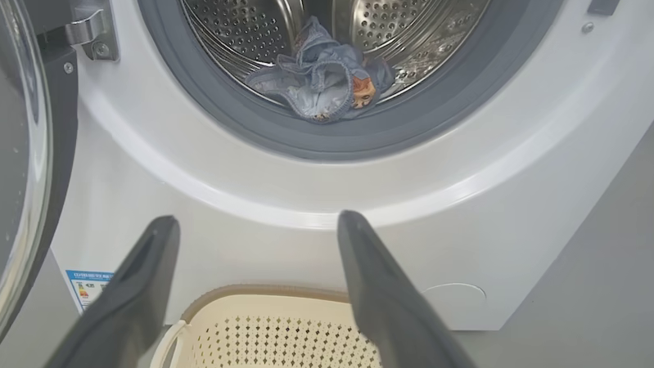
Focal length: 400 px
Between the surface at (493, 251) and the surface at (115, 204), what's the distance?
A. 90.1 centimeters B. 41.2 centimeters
B
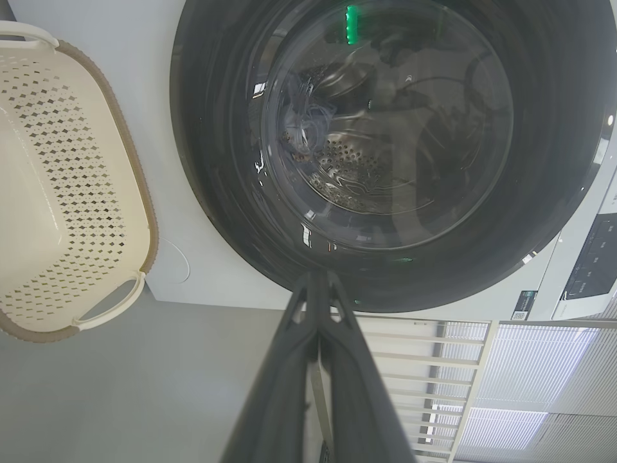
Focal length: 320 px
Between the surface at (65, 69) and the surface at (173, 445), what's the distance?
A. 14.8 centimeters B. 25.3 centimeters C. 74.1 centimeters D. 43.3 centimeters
C
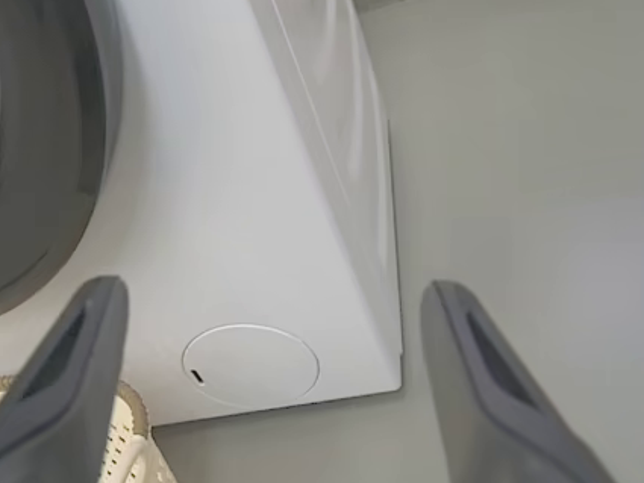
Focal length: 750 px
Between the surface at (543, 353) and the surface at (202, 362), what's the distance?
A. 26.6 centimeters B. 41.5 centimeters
A
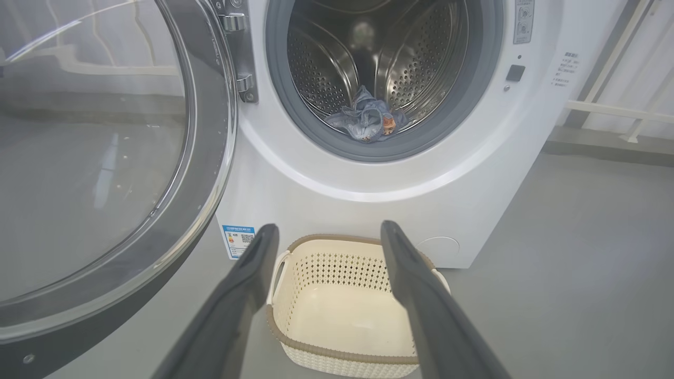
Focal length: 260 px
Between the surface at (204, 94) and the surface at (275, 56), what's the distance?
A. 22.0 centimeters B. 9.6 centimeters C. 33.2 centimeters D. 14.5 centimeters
D
